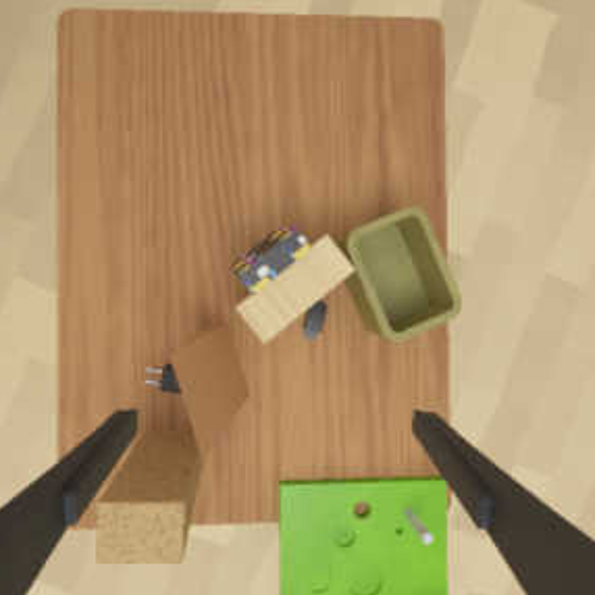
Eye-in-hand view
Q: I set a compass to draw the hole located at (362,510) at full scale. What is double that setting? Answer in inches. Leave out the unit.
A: 0.8
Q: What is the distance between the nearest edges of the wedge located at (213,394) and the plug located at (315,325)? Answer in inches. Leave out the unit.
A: 3.0
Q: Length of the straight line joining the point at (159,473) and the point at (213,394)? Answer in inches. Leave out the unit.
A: 3.2
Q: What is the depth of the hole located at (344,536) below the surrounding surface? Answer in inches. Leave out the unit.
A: 0.2
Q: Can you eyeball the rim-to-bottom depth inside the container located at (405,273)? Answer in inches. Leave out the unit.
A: 2.3
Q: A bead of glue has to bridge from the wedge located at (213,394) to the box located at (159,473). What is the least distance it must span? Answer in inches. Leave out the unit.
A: 1.2
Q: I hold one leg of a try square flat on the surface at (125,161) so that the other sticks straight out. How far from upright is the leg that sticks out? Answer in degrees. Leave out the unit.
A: 0
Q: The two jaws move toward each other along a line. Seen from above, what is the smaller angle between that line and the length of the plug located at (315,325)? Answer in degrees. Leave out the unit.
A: 73
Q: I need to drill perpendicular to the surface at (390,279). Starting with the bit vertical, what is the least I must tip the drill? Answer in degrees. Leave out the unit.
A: 0
